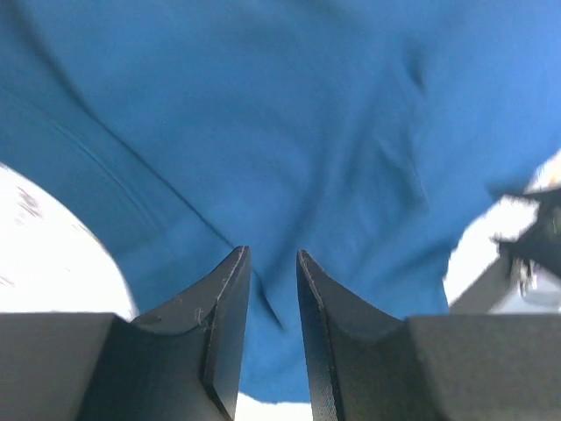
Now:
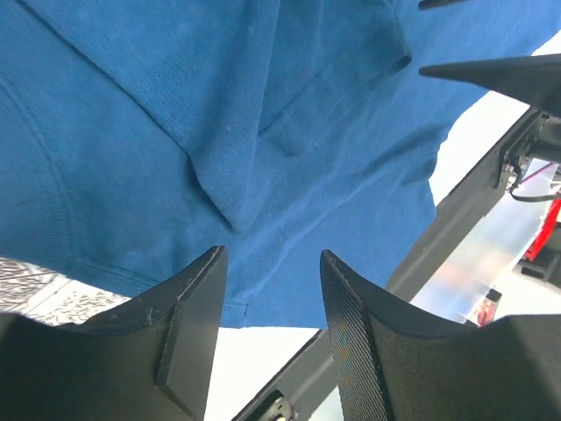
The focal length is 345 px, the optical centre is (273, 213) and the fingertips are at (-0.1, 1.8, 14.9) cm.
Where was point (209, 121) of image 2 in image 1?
[279, 257]
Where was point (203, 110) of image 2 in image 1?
[276, 250]
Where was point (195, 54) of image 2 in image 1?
[273, 216]
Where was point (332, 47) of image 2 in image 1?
[368, 199]
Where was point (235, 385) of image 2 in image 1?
out of view
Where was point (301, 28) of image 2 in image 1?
[349, 191]
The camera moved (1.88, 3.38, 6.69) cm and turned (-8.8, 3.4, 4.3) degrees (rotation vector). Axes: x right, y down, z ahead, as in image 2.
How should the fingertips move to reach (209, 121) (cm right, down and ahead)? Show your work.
Match in image 1: (279, 257)
Lens distortion: small
With the camera's turn undone = (279, 257) rotated by (8.8, -3.4, -4.3) degrees = (260, 204)
Parallax in y = 204 - 121 = 83 px
Pixels from centre = 204 - 213 = -9 px
Depth = (focal length · move down - pixels from centre · move ahead) / parallax = (345 · 3.38 - (-9) · 6.69) / 83 = (1166.1 - (-60.21)) / 83 = 1226.31 / 83 = 14.8 cm
Right of the camera = (x - centre x) · depth / focal length = (209 - 273) · 14.8 / 345 = -2.7 cm
Down from the camera = (y - centre y) · depth / focal length = (121 - 213) · 14.8 / 345 = -3.9 cm
From the fingertips = (right, down, depth) - fingertips = (-2.7, -3.9, 14.8) - (-0.1, 1.8, 14.9) = (-2.6, -5.7, -0.1) cm
Would the fingertips close on that exact spot? no
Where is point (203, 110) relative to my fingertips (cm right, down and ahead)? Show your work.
Match in image 1: (276, 250)
Lens distortion: small
With the camera's turn undone = (276, 250) rotated by (8.8, -3.4, -4.3) degrees = (256, 197)
Parallax in y = 197 - 110 = 87 px
Pixels from centre = 197 - 213 = -16 px
Depth = (focal length · move down - pixels from centre · move ahead) / parallax = (345 · 3.38 - (-16) · 6.69) / 87 = (1166.1 - (-107.04)) / 87 = 1273.14 / 87 = 14.6 cm
Right of the camera = (x - centre x) · depth / focal length = (203 - 273) · 14.6 / 345 = -3.0 cm
Down from the camera = (y - centre y) · depth / focal length = (110 - 213) · 14.6 / 345 = -4.4 cm
From the fingertips = (right, down, depth) - fingertips = (-3.0, -4.4, 14.6) - (-0.1, 1.8, 14.9) = (-2.9, -6.2, -0.3) cm
Would the fingertips close on that exact spot? no
